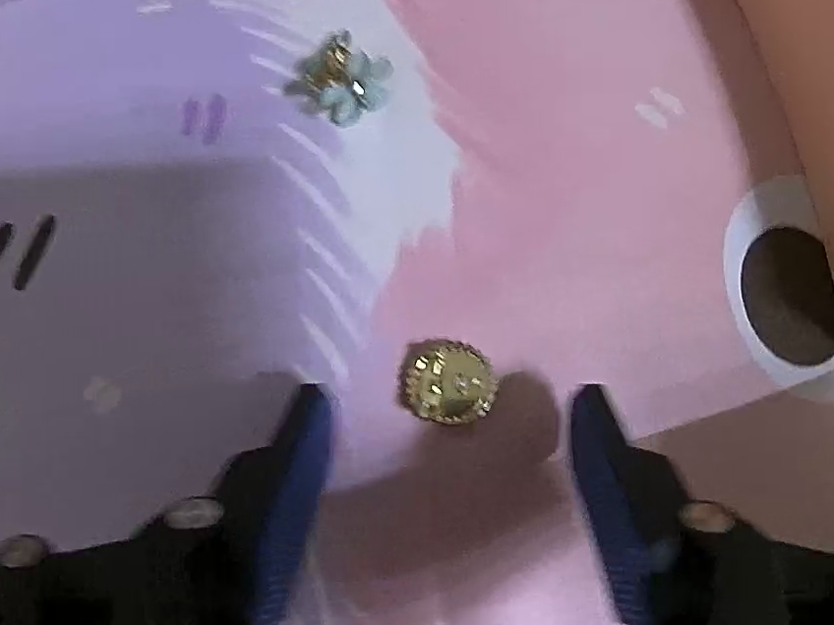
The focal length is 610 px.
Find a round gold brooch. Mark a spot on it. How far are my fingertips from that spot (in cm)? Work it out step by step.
Where the fingertips would meet: at (440, 407), depth ≈ 13.1 cm
Round gold brooch: at (446, 381), depth ≈ 13.3 cm
Forward = object depth - fingertip depth = 13.3 - 13.1 = 0.2 cm
Right of the fingertips ≈ 0.1 cm
Down from the fingertips ≈ -0.5 cm
Distance = √(forward² + right² + down²) = √(0.2² + 0.1² + (-0.5)²) = 0.5 cm
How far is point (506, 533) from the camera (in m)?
0.123
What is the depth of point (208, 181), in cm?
14.9
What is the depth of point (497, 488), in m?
0.127
